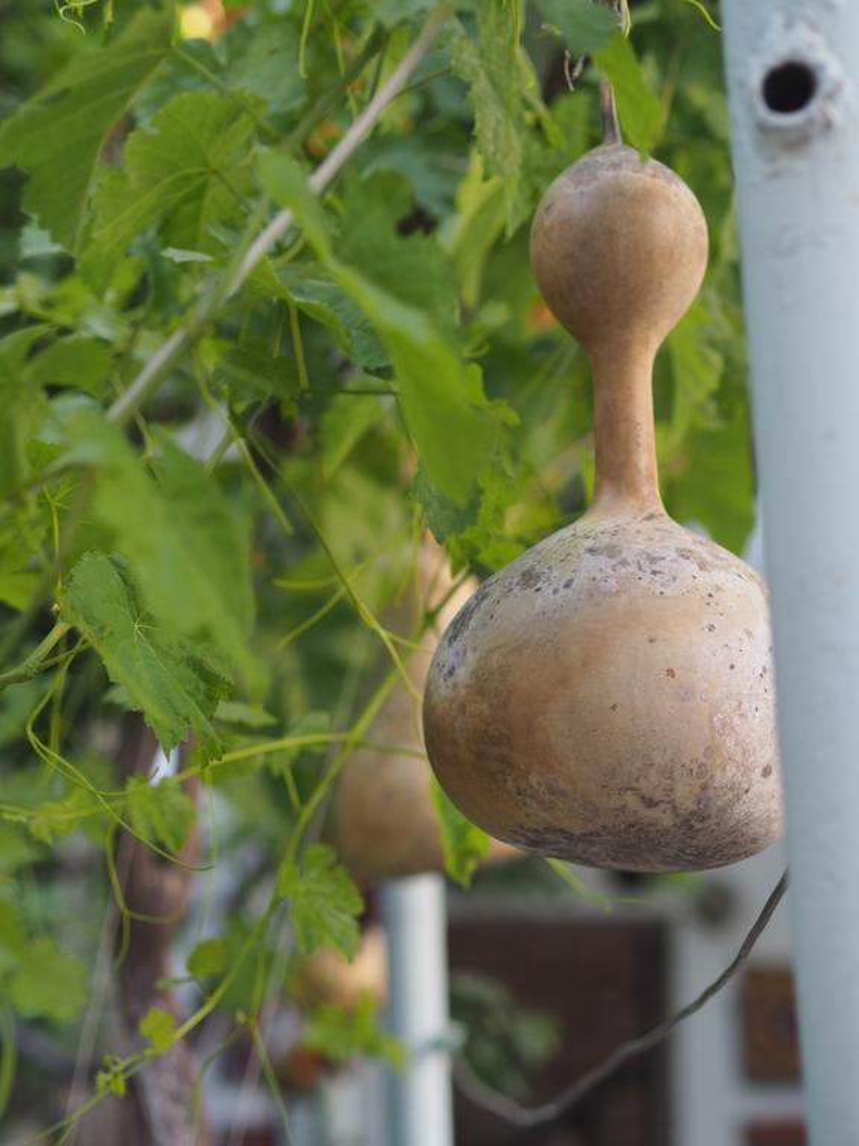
Input: Tell me the distance from the viewpoint to pixel (667, 714).
Output: 0.930 meters
Input: Tell me the distance from the viewpoint to the grape vine leaf near (412, 351).
Output: 0.766 meters
Input: Tell me the distance from the viewpoint to the gourd neck near (625, 427).
Output: 1.036 meters
Input: Tell me the distance from the viewpoint to pixel (831, 135).
Output: 0.786 meters
Input: Tell me the distance from the viewpoint to pixel (143, 194).
Output: 1.022 meters
Input: Tell me the distance from the viewpoint to pixel (832, 676).
Output: 0.775 meters
Input: How much is the distance from the grape vine leaf near (412, 351) to pixel (143, 194)?
Output: 0.290 meters
